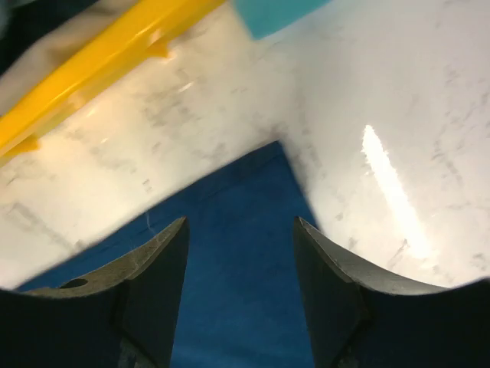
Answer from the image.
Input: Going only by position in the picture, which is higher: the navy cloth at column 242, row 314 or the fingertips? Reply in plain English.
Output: In the picture, the fingertips appear higher than the navy cloth at column 242, row 314.
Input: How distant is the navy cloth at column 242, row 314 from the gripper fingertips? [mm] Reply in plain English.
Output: Distance from the fingertips to the navy cloth at column 242, row 314: 111 millimeters.
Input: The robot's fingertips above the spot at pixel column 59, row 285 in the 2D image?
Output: Yes.
